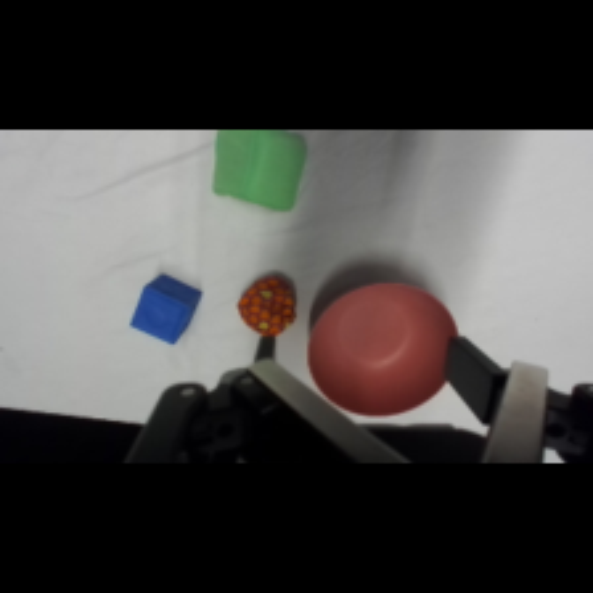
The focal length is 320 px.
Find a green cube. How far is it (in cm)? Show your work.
Pixel: (260, 168)
Edge pixels: (216, 166), (301, 172)
Apparent size = √((301 - 216)² + (172 - 166)²) = 85 px
Actual size ≈ 9.3 cm
Distance = focal length × actual size / apparent size = 320 × 9.3 / 85 = 35.0 cm
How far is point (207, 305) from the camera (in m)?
0.424
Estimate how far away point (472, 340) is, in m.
0.437
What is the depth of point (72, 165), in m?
0.370
